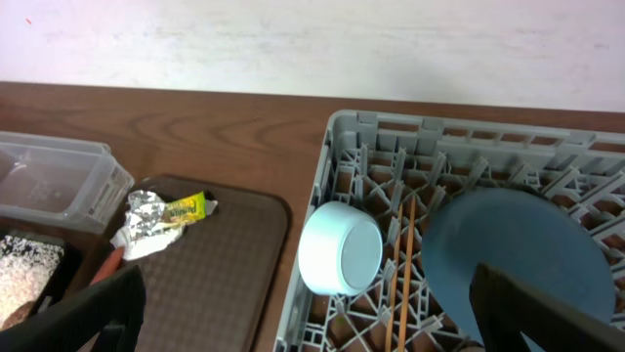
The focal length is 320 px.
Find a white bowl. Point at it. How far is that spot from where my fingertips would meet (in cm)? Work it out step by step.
Where the fingertips would meet: pixel (308, 290), depth ≈ 9.5 cm
White bowl: pixel (339, 252), depth ≈ 35.2 cm
Ahead = object depth - fingertip depth = 35.2 - 9.5 = 25.7 cm
Right of the fingertips ≈ 3.3 cm
Down from the fingertips ≈ 5.2 cm
Straight-line distance = √(ahead² + right² + down²) = √(25.7² + 3.3² + 5.2²) = 26.4 cm
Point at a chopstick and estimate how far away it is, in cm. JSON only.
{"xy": [397, 240], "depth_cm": 45.2}
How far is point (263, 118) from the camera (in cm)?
63.1
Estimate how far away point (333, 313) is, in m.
0.425
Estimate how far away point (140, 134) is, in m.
0.652
